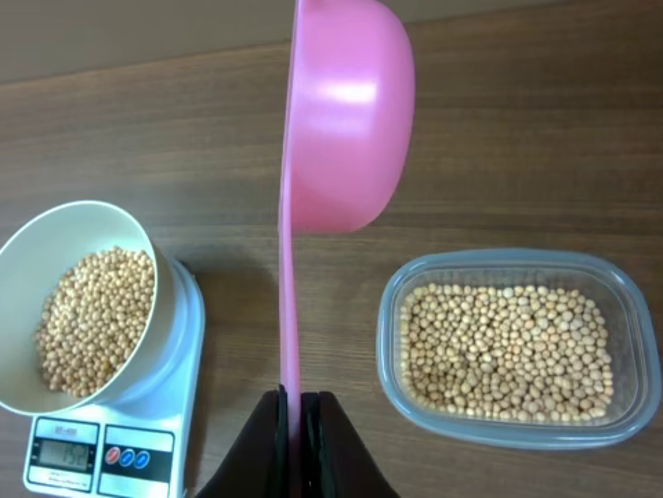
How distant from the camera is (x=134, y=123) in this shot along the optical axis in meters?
0.512

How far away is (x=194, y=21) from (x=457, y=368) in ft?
1.476

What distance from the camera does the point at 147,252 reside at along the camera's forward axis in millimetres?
386

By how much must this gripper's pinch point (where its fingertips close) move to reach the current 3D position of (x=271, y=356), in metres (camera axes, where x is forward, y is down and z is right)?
(0.289, 0.057, -0.045)

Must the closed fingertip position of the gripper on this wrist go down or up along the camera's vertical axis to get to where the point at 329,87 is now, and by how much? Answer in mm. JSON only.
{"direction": "up", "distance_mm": 74}

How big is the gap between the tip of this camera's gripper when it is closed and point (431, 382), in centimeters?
25.0

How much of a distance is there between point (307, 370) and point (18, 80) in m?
0.571

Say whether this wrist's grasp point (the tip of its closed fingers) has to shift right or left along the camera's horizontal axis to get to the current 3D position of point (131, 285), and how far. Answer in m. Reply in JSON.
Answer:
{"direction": "left", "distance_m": 0.165}

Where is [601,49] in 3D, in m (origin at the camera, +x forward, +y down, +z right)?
(0.430, -0.186, 0.250)

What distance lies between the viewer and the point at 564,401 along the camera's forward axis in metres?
0.300

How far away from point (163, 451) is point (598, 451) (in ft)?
1.055

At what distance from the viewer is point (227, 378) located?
38.4 cm

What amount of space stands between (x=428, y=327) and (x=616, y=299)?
4.67 inches

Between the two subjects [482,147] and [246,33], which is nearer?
[482,147]

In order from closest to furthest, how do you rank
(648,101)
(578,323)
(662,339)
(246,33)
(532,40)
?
1. (578,323)
2. (662,339)
3. (648,101)
4. (532,40)
5. (246,33)

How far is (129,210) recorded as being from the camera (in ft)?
1.542

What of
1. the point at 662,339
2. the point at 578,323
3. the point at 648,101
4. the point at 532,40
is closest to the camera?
the point at 578,323

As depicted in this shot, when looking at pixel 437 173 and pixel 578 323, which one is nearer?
pixel 578 323

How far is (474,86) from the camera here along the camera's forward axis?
1.451ft

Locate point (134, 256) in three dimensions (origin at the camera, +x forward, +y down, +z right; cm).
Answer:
(38.7, 0.7, -17.6)

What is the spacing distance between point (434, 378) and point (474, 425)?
2.09 inches

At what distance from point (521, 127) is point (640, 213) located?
11.9 cm

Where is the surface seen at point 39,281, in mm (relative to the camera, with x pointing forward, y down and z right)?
(380, 29, -260)

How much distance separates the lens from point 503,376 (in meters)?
0.320

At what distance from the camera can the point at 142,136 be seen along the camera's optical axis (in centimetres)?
50.4

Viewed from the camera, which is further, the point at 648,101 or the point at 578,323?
the point at 648,101

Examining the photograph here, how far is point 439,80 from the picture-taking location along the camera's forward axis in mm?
451
